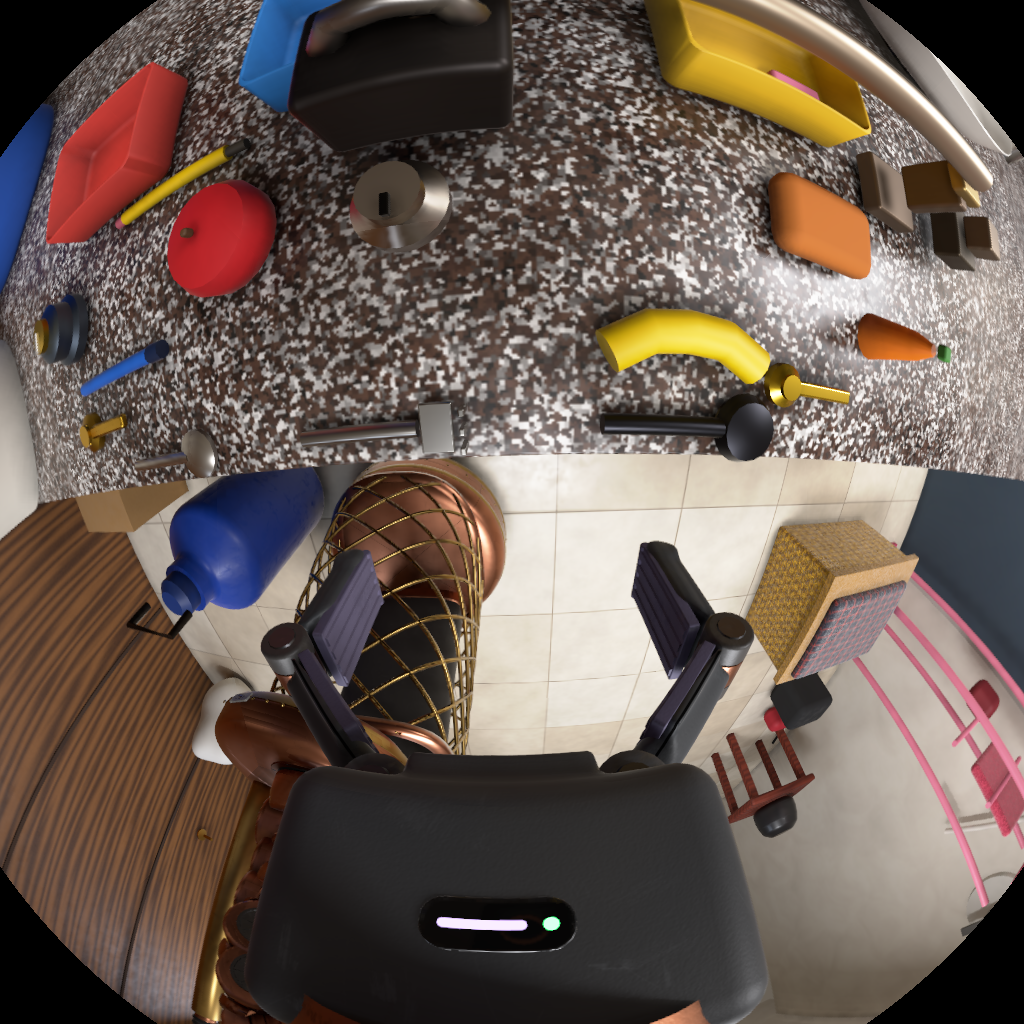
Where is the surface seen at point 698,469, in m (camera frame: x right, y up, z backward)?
(0.632, 0.144, -1.160)

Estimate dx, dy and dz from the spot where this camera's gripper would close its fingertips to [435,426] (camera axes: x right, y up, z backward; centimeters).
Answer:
(-3.8, 6.7, -5.6)

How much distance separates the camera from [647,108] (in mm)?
110

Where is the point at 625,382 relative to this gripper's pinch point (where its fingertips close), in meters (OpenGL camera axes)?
(0.064, 0.092, -0.054)

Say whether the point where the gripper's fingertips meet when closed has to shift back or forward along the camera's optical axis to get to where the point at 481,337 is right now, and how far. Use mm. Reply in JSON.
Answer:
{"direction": "forward", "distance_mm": 43}

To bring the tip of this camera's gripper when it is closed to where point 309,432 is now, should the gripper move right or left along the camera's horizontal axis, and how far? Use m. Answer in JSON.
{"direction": "left", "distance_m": 0.113}

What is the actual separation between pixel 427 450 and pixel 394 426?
2.2 centimetres

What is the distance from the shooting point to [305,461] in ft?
0.676

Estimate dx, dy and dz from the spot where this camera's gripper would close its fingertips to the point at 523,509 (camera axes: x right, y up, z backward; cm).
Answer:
(4.0, 3.1, -108.8)

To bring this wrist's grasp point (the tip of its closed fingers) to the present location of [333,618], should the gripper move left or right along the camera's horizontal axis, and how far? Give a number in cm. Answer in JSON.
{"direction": "left", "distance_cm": 4.9}

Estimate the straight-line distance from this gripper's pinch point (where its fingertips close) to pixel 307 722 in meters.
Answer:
0.083

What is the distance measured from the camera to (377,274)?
6.27 inches

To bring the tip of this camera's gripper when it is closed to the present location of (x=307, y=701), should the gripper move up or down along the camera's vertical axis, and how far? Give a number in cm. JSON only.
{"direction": "down", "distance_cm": 2.5}

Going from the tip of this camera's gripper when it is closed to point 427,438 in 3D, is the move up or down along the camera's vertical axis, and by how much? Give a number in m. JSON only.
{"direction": "up", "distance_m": 0.062}

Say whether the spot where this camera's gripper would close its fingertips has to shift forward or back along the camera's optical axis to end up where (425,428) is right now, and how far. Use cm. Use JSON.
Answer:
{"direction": "forward", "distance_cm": 5.7}

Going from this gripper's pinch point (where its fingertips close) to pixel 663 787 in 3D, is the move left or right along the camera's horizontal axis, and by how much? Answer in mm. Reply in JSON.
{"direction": "right", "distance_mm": 25}

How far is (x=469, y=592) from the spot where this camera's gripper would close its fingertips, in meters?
0.750

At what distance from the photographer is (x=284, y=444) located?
200mm

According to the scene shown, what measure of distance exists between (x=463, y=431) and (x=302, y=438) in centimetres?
9.6
